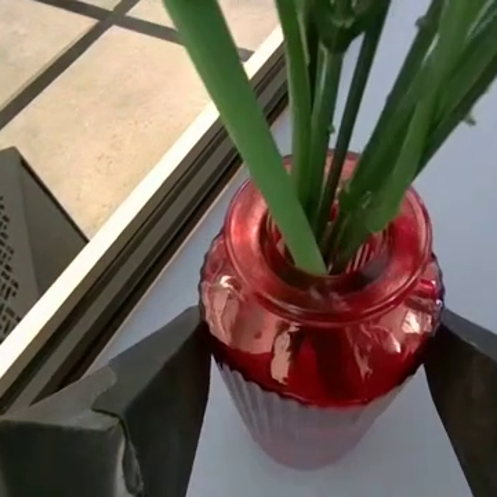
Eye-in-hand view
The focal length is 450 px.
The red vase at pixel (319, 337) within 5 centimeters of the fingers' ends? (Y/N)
Y.
